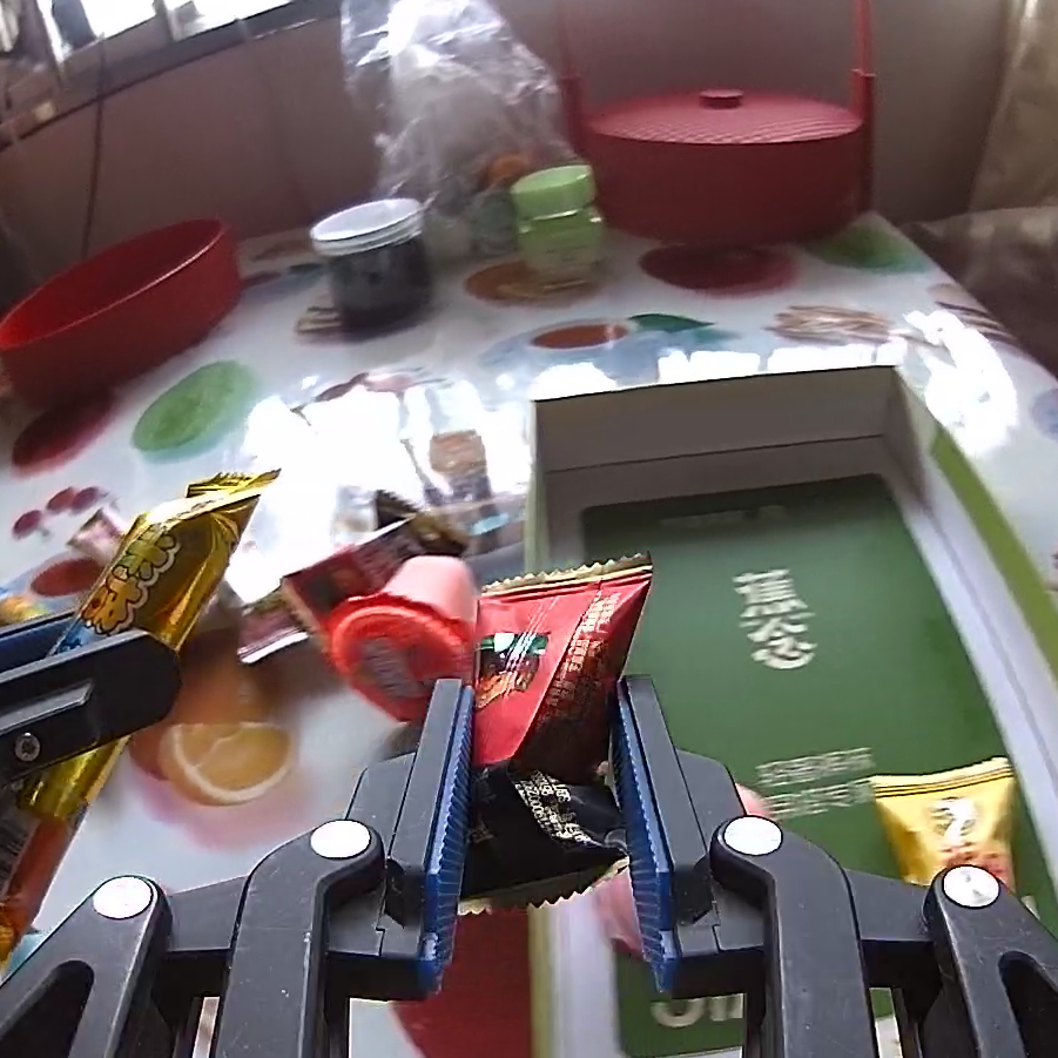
the small green jar at <560, 223> breadth (centimeters):
5
the red bowl at <136, 303> camera distance (centimeters):
42
distance between the red bowl at <136, 303> and the small green jar at <560, 223> (centimeters):
28
